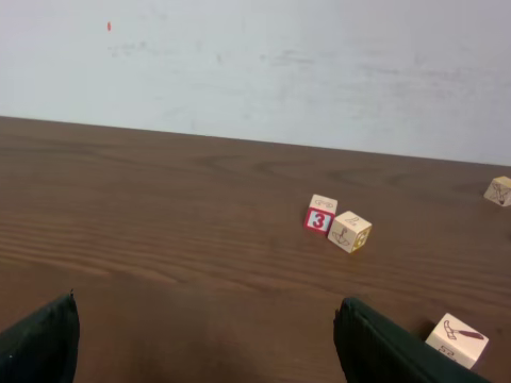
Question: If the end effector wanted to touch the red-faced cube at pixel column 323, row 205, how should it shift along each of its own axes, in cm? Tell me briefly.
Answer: Go 13.2 centimeters right, 11.5 centimeters down and 27.7 centimeters forward.

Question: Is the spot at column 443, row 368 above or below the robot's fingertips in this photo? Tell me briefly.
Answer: In the photo, the spot at column 443, row 368 is below the robot's fingertips.

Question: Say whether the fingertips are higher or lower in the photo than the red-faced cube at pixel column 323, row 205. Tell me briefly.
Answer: The fingertips are lower in the photo.

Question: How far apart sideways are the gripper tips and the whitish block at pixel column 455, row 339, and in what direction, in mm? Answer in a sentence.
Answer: Lining my fingers up with the whitish block at pixel column 455, row 339 takes a sideways move of 184 millimeters right.

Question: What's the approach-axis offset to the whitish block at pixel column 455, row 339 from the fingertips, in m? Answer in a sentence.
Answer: The fingertips would draw level with the whitish block at pixel column 455, row 339 after a forward move of 0.109 meters.

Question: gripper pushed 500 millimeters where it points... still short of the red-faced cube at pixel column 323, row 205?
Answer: no

